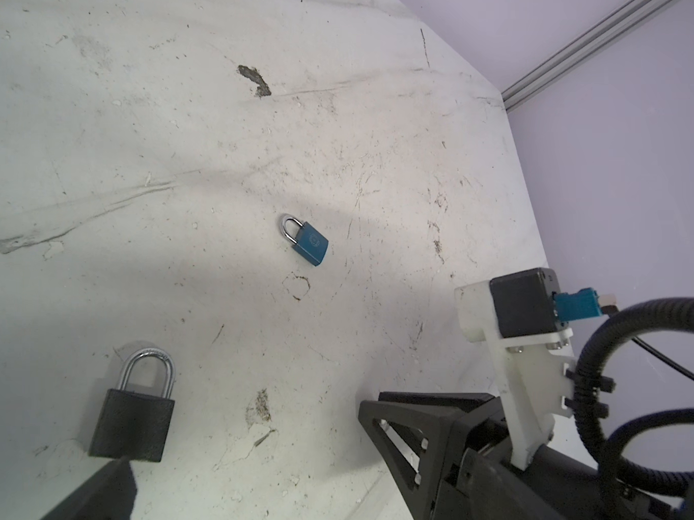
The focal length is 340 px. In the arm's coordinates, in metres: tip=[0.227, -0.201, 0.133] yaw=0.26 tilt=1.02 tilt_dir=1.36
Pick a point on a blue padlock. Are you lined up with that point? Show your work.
Blue padlock: pixel (310, 243)
Where the gripper would land if it went straight down: (171, 465)
Gap right in the image ≈ 0.079 m
Gap up in the image ≈ 0.141 m
Image right, in the arm's axes = (cos(yaw), sin(yaw)) = (cos(0.26), sin(0.26)) = (0.966, 0.257)
Image up, in the arm's axes = (-sin(yaw), cos(yaw)) = (-0.257, 0.966)
Move = gap right × image right + gap up × image up = 0.079 × (0.966, 0.257) + 0.141 × (-0.257, 0.966) = (0.040, 0.157) m
Target = tip + move = (0.227, -0.201) + (0.040, 0.157) = (0.267, -0.044) m
Length of the move = √(0.040² + 0.157²) = 0.162 m
Lined up (within 0.02 m)? 0.162 ≥ 0.02, so no
